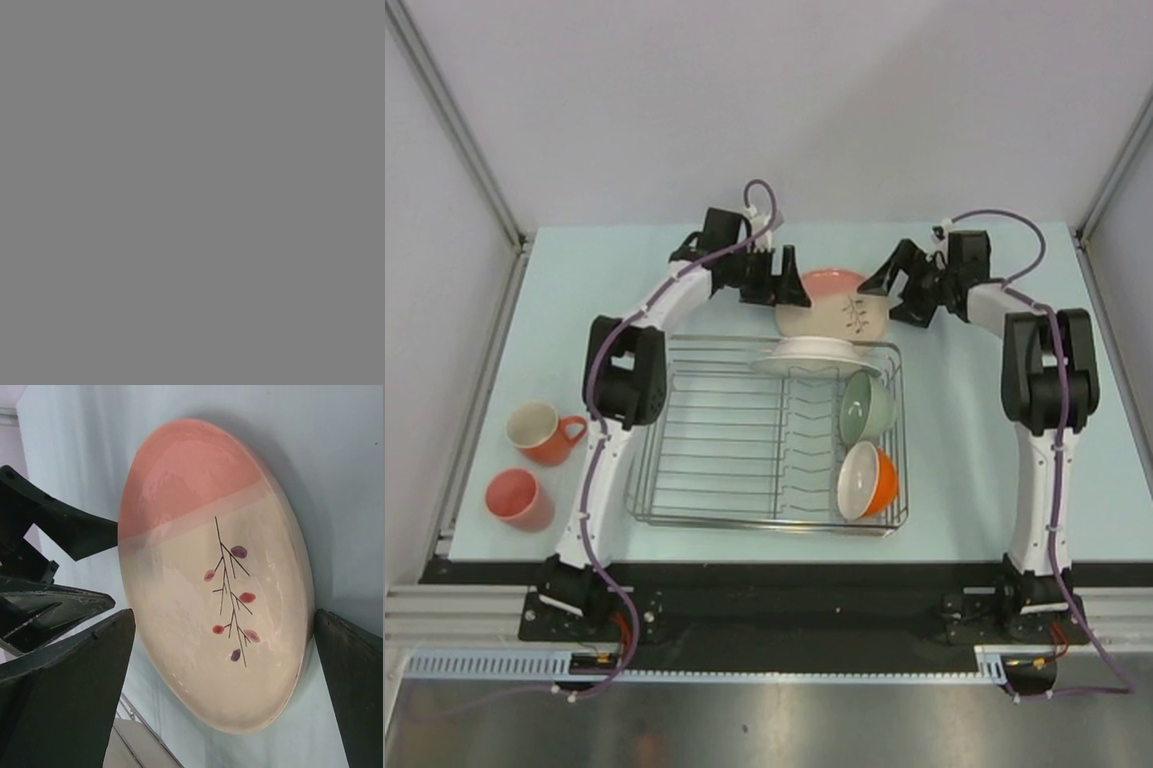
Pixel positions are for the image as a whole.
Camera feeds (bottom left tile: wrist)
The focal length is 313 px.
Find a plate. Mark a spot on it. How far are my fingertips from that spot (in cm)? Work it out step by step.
Where the fingertips would meet: pixel (224, 613), depth ≈ 14.9 cm
Plate: pixel (208, 569), depth ≈ 20.5 cm
Forward = object depth - fingertip depth = 20.5 - 14.9 = 5.6 cm
Right of the fingertips ≈ -1.1 cm
Down from the fingertips ≈ -2.3 cm
Distance = √(forward² + right² + down²) = √(5.6² + (-1.1)² + (-2.3)²) = 6.2 cm
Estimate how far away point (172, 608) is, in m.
0.251
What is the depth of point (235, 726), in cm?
20.5
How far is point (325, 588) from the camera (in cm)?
14.3
